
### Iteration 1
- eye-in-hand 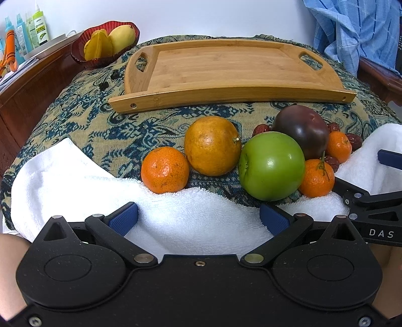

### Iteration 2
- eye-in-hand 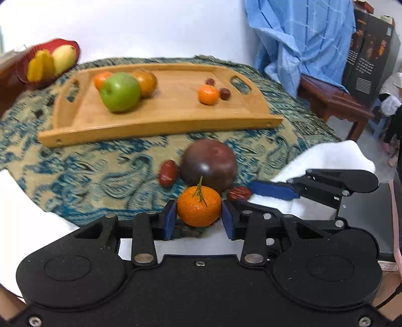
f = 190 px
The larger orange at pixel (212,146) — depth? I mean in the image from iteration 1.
14.6 centimetres

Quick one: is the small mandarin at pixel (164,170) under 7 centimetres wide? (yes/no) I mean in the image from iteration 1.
yes

